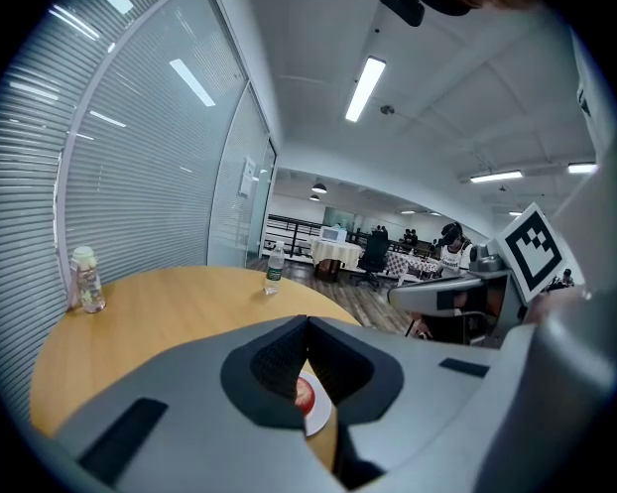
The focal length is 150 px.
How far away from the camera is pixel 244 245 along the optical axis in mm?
2179

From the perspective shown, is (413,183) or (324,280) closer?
(324,280)

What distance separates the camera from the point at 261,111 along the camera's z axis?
4.682 feet

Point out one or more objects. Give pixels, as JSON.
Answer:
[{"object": "apple", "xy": [305, 394]}]

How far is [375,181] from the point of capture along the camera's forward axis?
3.18 m

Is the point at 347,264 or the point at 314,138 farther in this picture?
the point at 314,138

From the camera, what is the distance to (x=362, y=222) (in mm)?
4849

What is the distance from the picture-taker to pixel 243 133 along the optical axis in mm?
1260

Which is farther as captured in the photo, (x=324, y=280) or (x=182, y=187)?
(x=324, y=280)

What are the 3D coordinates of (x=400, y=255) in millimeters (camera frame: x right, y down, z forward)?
(1899, 185, 2824)

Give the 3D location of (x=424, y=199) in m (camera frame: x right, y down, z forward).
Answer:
(3.081, -1.244, 3.332)

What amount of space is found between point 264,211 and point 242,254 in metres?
1.22

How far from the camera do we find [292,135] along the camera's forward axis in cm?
290.4

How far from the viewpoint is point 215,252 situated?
4.423 feet

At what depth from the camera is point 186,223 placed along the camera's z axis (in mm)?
863

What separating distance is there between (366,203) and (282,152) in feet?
10.35

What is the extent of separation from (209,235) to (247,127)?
47.75 inches

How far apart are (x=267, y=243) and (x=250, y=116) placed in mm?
2791
